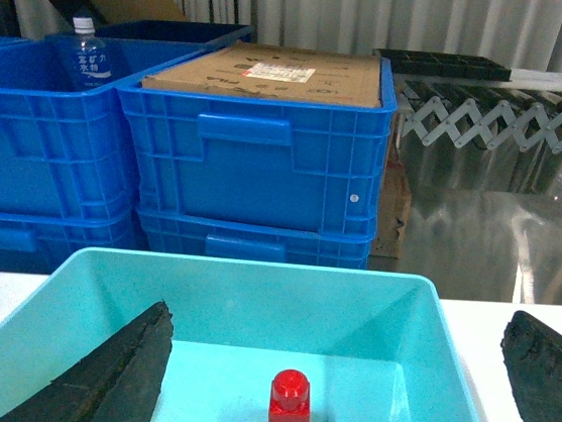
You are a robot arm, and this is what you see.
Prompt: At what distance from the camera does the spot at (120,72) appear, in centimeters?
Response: Looks like 80 cm.

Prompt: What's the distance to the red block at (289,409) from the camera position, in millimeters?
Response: About 290 mm.

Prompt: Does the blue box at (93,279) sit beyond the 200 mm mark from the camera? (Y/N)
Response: Y.

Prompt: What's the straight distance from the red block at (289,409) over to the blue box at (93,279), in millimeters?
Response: I get 212 mm.

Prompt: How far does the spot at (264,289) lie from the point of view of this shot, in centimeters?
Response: Roughly 37 cm from the viewpoint.

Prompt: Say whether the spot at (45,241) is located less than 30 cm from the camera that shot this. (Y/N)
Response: N.

